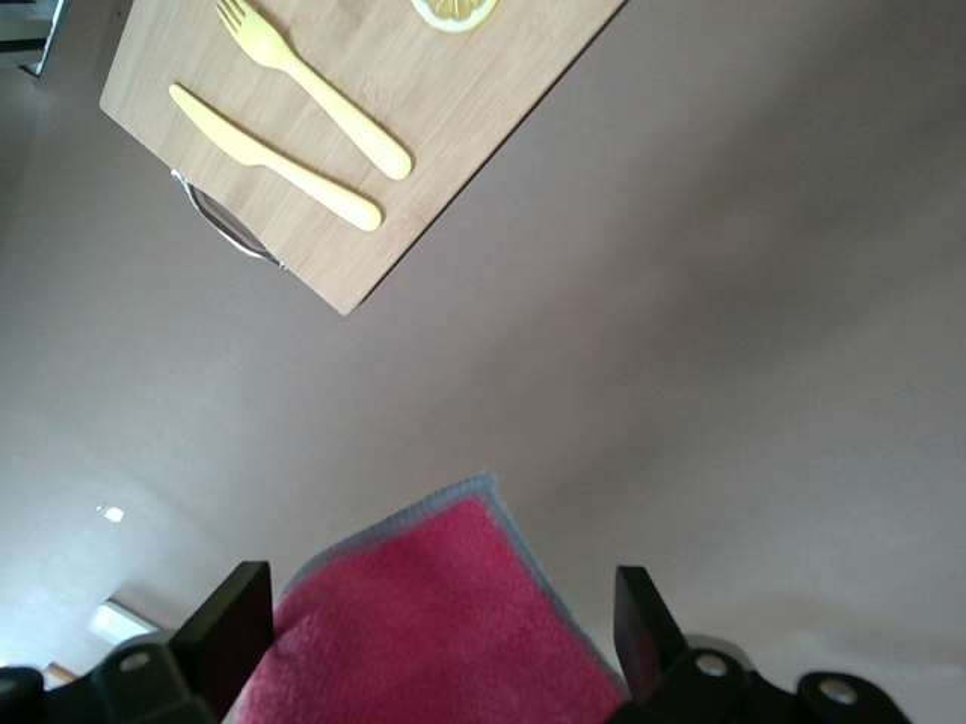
Camera-to-cloth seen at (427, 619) range?
14.5 centimeters.

What horizontal-and-vertical displacement aligns the gripper with the cloth?
Left 0.4 centimeters, down 0.1 centimeters.

